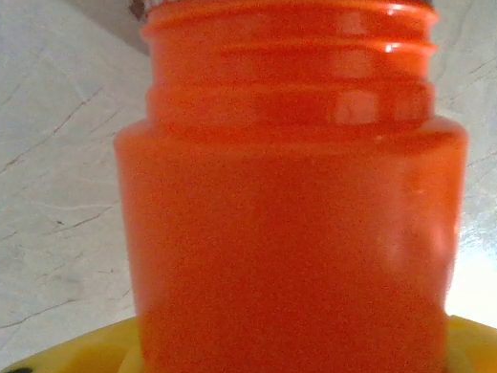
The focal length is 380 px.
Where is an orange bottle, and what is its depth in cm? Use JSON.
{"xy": [291, 167], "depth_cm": 4.7}
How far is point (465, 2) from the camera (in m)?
0.132
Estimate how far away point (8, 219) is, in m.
0.096
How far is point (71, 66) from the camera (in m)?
0.089
